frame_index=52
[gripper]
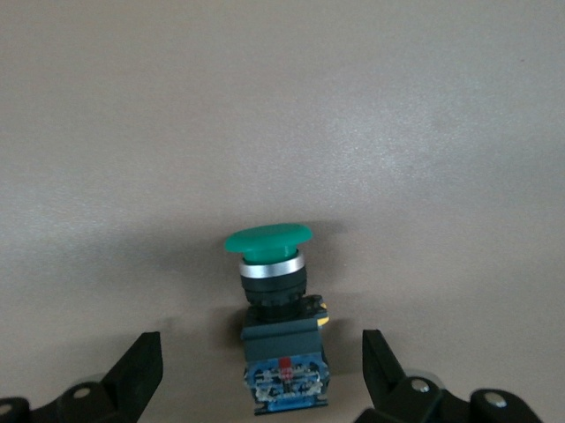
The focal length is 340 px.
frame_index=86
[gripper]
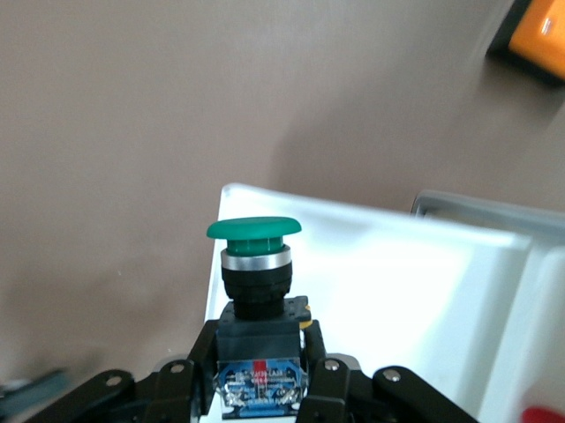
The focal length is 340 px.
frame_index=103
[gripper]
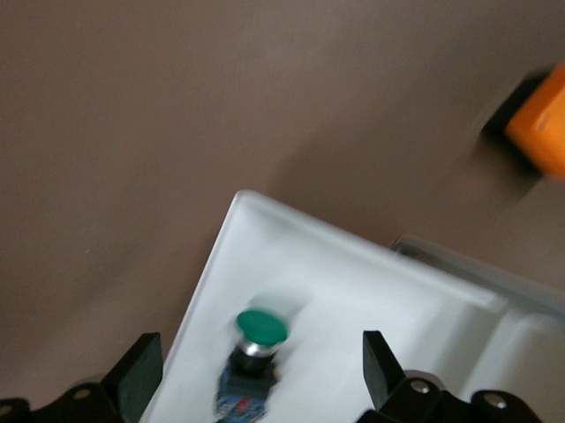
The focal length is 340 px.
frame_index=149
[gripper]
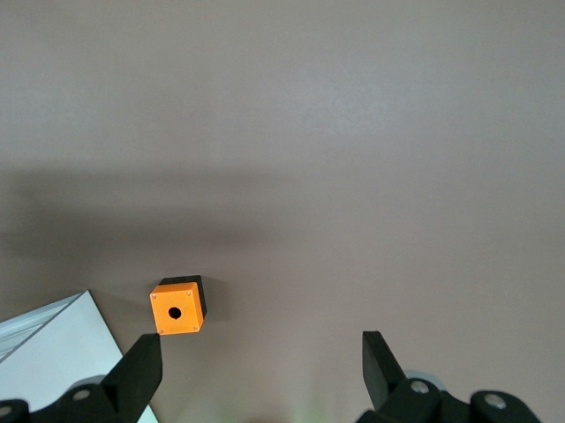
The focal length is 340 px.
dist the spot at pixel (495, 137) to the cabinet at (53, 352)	76.0 cm
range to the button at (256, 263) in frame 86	12.9 cm
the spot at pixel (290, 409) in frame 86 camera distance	12.5 cm
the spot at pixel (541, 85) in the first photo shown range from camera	15.4 cm
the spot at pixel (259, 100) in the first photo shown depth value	15.8 cm
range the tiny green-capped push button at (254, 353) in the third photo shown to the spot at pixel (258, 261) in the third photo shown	8.1 cm
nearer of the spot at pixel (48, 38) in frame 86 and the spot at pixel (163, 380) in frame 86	the spot at pixel (163, 380) in frame 86
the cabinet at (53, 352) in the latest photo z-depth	49.2 cm
